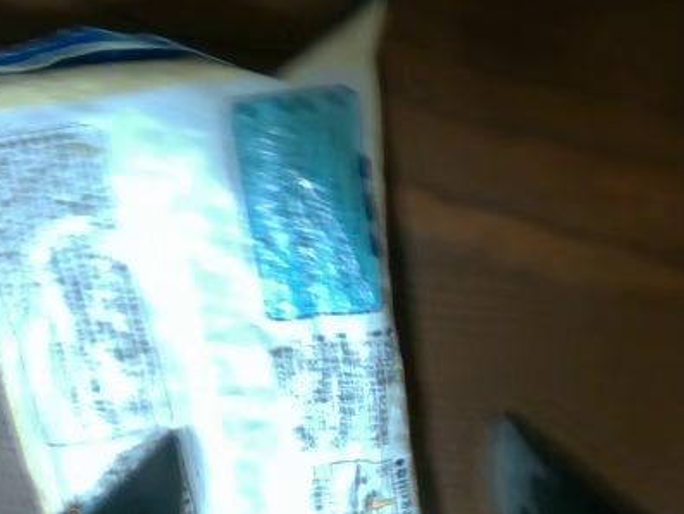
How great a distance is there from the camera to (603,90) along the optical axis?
0.181 m

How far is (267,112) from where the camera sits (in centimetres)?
12.7

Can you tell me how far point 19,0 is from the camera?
0.495 ft

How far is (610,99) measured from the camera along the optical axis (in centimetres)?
18.2

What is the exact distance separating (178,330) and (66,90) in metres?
0.061

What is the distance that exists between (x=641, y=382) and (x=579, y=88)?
0.113 metres

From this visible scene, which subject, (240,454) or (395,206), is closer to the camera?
(240,454)

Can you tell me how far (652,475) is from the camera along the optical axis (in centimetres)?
22.7

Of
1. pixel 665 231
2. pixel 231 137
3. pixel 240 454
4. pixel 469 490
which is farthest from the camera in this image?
pixel 665 231

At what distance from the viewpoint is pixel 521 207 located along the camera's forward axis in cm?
18.8

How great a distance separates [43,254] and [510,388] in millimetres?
161

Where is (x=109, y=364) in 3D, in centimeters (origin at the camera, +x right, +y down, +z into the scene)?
(-6.0, 2.8, 14.1)

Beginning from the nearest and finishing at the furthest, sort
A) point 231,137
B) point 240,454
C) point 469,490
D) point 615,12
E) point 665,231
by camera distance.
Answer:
point 469,490 → point 231,137 → point 240,454 → point 615,12 → point 665,231

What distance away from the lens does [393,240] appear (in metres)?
0.185

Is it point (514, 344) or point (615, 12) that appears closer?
point (615, 12)

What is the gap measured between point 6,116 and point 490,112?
13.4 cm

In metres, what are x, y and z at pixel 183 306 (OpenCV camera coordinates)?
(-0.039, 0.012, 0.137)

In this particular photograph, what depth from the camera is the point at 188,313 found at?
0.138m

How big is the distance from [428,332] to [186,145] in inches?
4.28

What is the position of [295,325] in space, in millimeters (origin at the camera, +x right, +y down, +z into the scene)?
(-12, 17, 144)

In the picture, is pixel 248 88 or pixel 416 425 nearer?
pixel 248 88

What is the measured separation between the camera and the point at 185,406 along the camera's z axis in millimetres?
149

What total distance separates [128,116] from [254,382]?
0.073 metres
